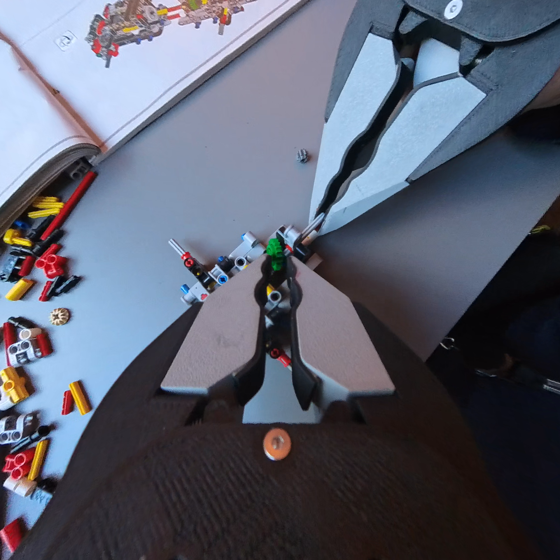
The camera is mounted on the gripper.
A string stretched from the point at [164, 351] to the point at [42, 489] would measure 0.179 m.
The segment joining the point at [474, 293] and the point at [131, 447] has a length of 0.221 m.
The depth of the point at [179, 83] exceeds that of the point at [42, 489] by 0.042 m.
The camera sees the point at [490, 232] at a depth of 0.183 m.
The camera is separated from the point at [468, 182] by 0.189 m.
